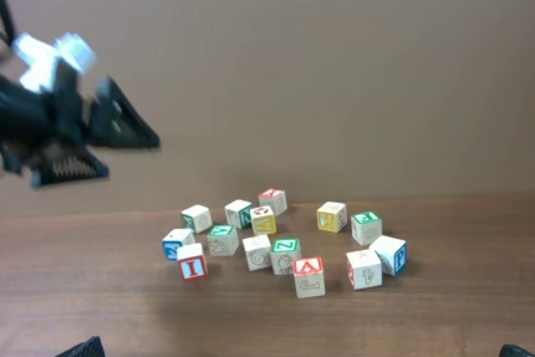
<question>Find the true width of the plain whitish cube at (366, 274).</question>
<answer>about 34 millimeters</answer>
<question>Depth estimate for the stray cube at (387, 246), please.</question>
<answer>about 439 millimeters</answer>
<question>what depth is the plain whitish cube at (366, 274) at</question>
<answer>about 416 millimeters</answer>
